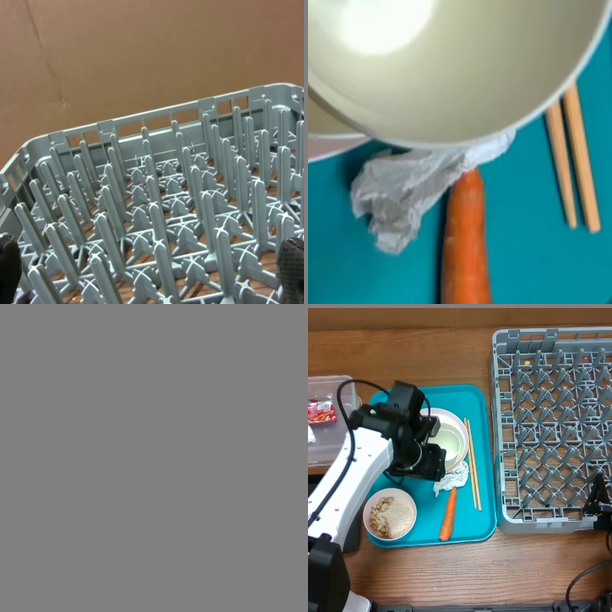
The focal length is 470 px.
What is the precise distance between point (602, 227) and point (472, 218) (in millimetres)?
81

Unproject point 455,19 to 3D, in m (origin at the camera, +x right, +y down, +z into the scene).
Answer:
(-0.002, -0.044, 0.159)

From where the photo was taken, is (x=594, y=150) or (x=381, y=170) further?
(x=594, y=150)

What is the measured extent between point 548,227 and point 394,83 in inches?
4.54

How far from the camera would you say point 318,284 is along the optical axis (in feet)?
0.647

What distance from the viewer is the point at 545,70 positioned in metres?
0.112

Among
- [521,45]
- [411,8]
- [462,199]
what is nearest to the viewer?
[521,45]

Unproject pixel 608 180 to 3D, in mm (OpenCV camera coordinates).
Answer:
(72, 14, 236)

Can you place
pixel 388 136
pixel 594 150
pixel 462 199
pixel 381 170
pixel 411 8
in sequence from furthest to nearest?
pixel 594 150
pixel 462 199
pixel 411 8
pixel 381 170
pixel 388 136

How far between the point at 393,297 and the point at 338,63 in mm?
111

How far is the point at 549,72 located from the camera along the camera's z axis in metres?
0.111

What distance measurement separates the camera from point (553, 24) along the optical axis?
0.384ft

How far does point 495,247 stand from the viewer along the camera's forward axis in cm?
22.4

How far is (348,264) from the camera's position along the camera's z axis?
19.9 cm

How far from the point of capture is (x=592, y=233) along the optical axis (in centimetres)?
24.2

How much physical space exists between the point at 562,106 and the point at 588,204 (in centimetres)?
5.0

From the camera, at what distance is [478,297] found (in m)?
0.203

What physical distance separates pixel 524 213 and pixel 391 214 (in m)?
0.092

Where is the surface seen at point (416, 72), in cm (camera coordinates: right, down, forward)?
(-1.5, -2.7, 15.8)

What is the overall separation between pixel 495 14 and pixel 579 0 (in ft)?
0.110

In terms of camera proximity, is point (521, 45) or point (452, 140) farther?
point (521, 45)

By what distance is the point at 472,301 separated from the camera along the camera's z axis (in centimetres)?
20.2

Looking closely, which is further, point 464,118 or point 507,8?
point 507,8
